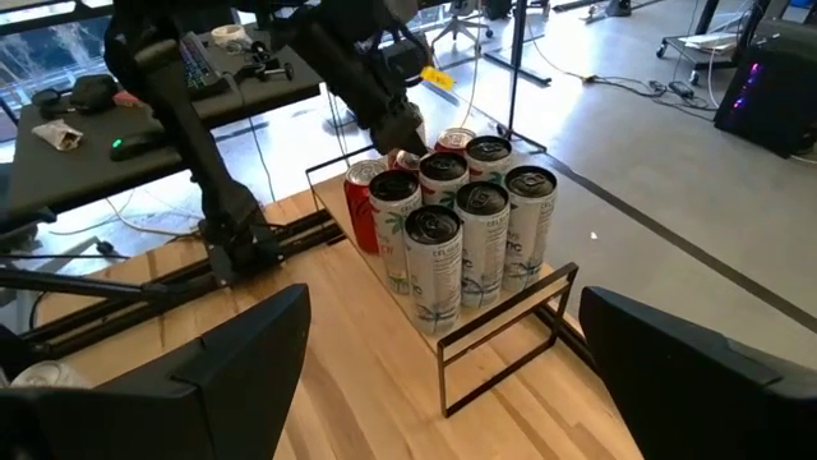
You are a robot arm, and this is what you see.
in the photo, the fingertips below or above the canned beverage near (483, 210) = below
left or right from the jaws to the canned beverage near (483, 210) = right
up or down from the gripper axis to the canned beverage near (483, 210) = down
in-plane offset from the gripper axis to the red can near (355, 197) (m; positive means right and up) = (-0.09, -0.09)
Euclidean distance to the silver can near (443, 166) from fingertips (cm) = 37
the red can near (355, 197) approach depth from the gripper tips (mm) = 416
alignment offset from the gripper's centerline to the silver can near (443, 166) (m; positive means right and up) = (0.02, -0.04)
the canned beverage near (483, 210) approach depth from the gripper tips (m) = 0.30
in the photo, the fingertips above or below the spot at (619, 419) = above
